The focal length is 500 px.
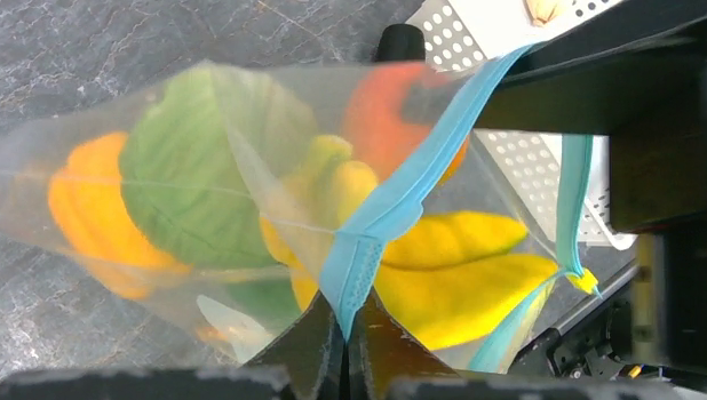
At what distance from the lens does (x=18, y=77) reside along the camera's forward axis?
1.106 feet

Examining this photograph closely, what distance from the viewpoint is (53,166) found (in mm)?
335

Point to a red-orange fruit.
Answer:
(390, 114)

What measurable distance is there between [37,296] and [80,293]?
1.02 inches

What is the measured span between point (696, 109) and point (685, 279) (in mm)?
53

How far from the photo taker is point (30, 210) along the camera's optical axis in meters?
0.33

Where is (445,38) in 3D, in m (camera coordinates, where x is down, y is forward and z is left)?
(-0.139, 0.431, -0.079)

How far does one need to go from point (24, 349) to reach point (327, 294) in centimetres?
29.9

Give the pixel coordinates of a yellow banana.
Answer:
(457, 273)

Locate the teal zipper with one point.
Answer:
(399, 200)

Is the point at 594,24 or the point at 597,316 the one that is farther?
the point at 597,316

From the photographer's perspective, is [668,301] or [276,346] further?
[668,301]

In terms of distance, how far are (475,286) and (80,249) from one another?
270 millimetres

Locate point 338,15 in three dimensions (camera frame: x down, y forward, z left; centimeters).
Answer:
(-16.3, 44.4, 1.4)

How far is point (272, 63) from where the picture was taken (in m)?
0.41

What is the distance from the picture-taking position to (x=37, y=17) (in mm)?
346

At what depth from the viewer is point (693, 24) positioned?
11.7 cm

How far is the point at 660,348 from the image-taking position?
6.15 inches

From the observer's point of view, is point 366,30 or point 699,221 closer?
point 699,221

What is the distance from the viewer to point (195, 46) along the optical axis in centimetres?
38.9
